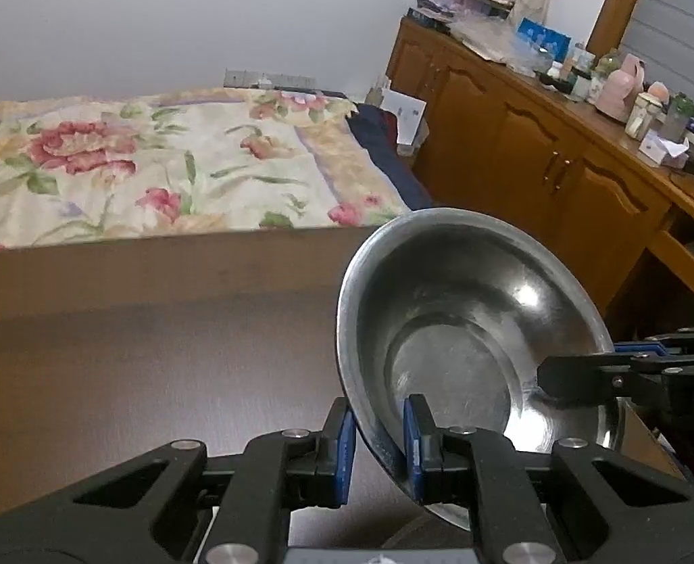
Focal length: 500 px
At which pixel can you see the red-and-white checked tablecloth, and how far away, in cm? I can't spot any red-and-white checked tablecloth.
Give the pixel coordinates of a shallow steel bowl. x=469, y=338
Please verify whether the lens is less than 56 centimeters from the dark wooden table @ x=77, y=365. yes
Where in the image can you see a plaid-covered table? This image doesn't seem to have a plaid-covered table in it.
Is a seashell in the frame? no
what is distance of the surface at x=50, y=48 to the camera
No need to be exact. 160 centimeters
